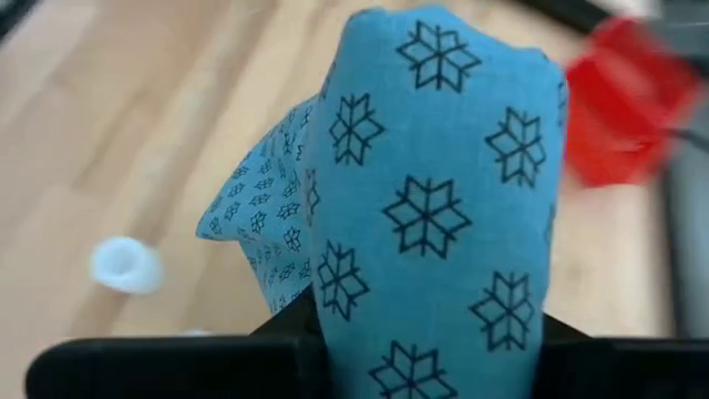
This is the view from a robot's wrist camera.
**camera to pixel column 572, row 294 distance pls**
The camera is 392 mm from pixel column 572, row 294.

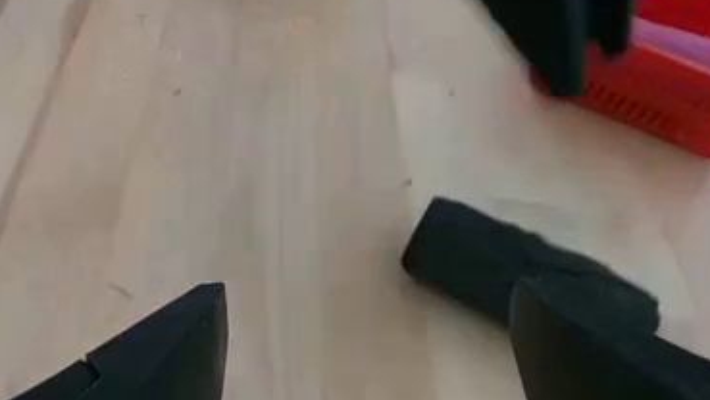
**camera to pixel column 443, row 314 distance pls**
The camera is 281 mm from pixel column 443, row 314.

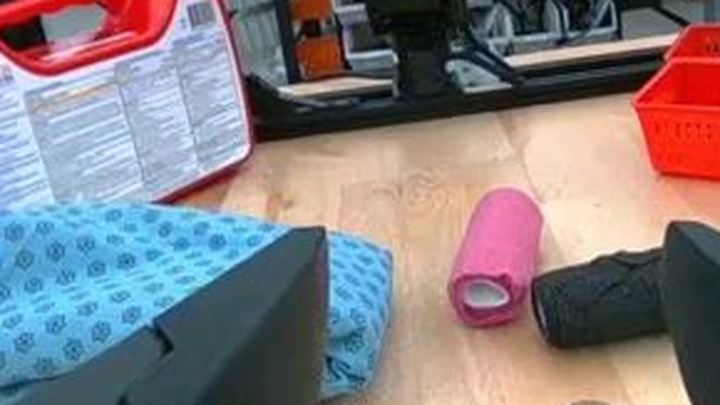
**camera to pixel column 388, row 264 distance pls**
The camera is 449 mm from pixel column 388, row 264.

